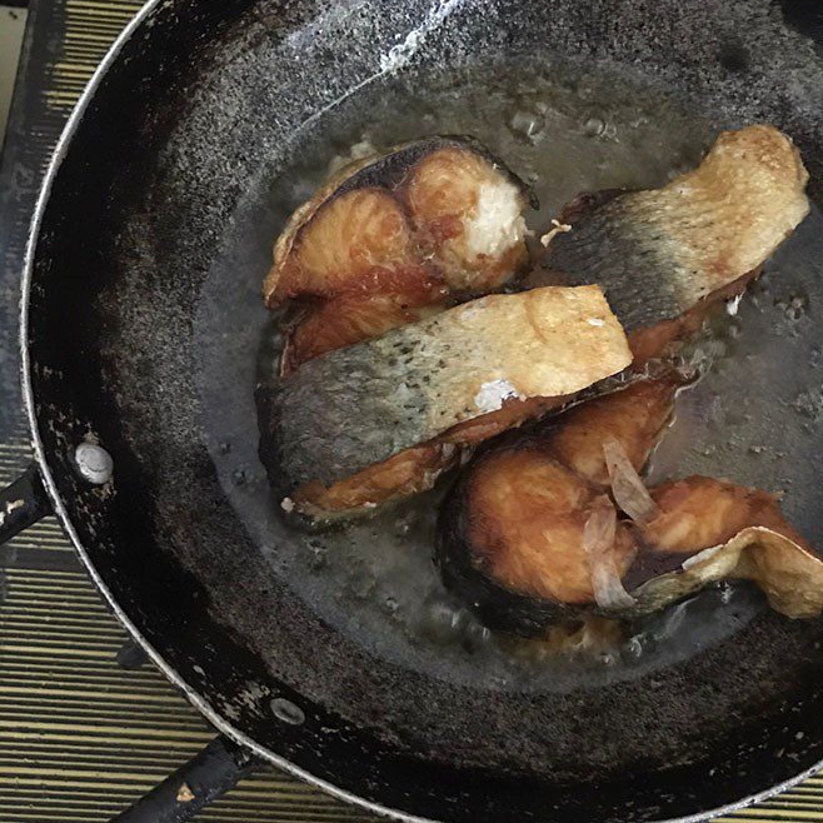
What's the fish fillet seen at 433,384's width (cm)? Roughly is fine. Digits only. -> 4
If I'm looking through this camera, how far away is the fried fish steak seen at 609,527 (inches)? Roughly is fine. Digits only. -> 18
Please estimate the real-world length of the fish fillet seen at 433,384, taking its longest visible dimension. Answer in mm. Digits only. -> 120
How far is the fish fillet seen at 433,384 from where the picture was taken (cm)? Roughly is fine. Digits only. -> 46
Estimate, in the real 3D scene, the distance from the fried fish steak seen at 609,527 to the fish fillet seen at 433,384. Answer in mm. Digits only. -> 73
